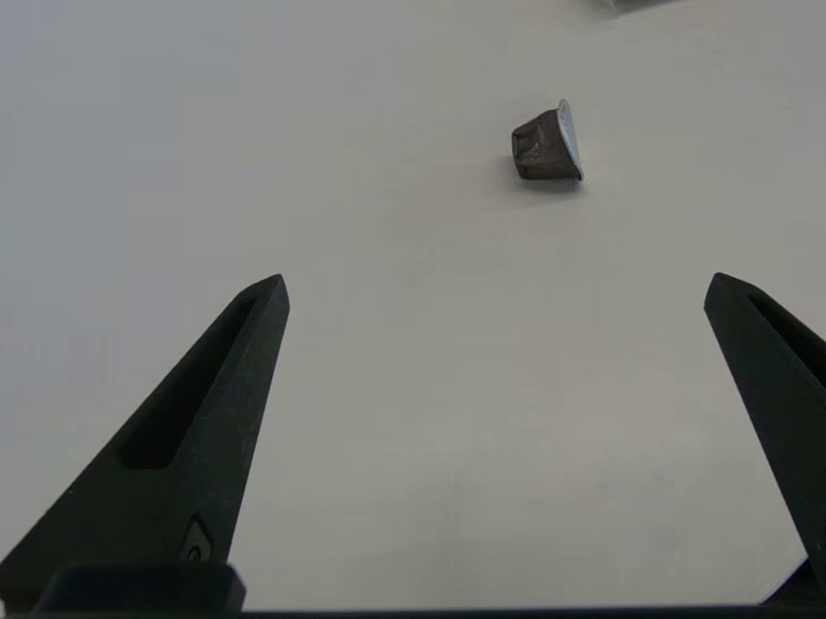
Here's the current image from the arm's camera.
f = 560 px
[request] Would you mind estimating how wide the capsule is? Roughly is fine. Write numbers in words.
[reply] Three centimetres
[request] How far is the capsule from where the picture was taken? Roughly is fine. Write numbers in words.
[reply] Twenty-four centimetres
